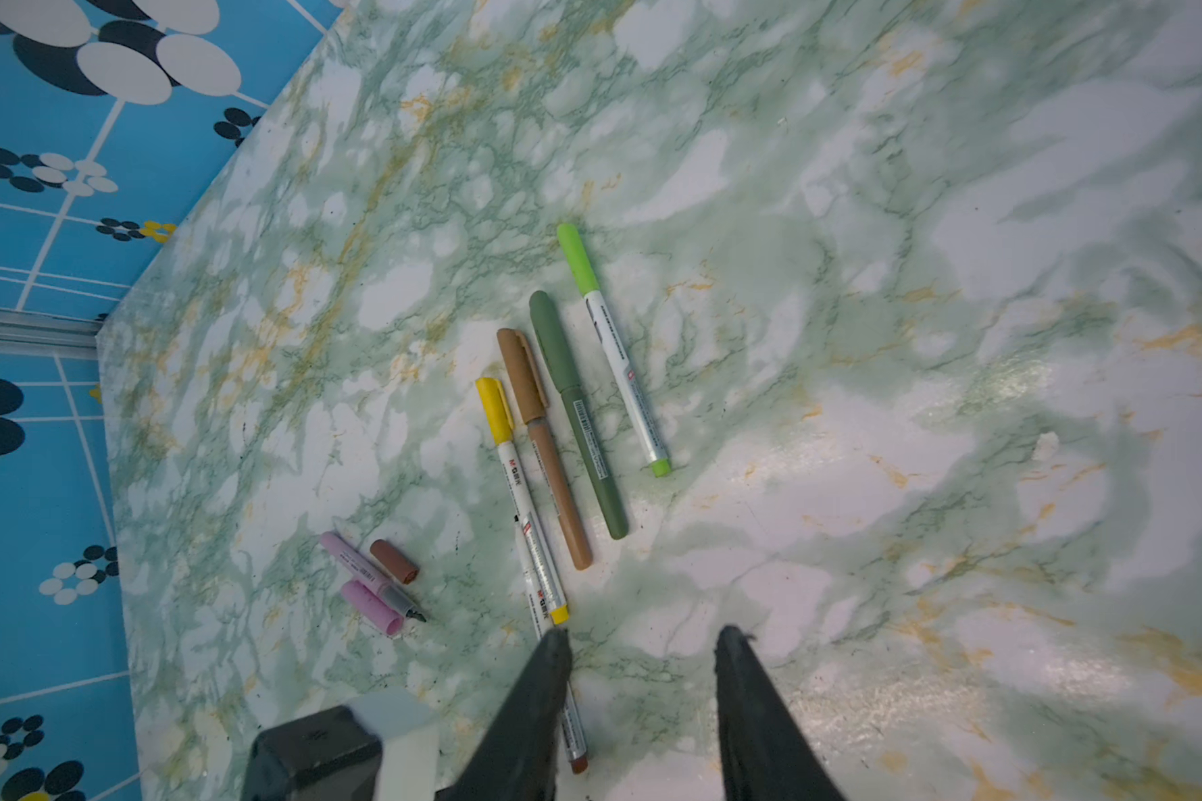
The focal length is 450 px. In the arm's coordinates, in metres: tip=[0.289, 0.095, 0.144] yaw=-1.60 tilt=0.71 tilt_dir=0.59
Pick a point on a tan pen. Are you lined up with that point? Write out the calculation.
Tan pen: pixel (546, 450)
Spot straight below the gripper: (759, 533)
Gap right in the image ≈ -0.116 m
Gap up in the image ≈ 0.036 m
Image right, in the arm's axes = (cos(yaw), sin(yaw)) = (cos(-1.60), sin(-1.60)) = (-0.029, -1.000)
Image up, in the arm's axes = (-sin(yaw), cos(yaw)) = (1.000, -0.029)
Move = gap right × image right + gap up × image up = -0.116 × (-0.029, -1.000) + 0.036 × (1.000, -0.029) = (0.039, 0.115) m
Target = tip + move = (0.289, 0.095) + (0.039, 0.115) = (0.328, 0.210) m
Distance to move = √(0.039² + 0.115²) = 0.121 m
Lined up (within 0.02 m)? 0.121 ≥ 0.02, so no
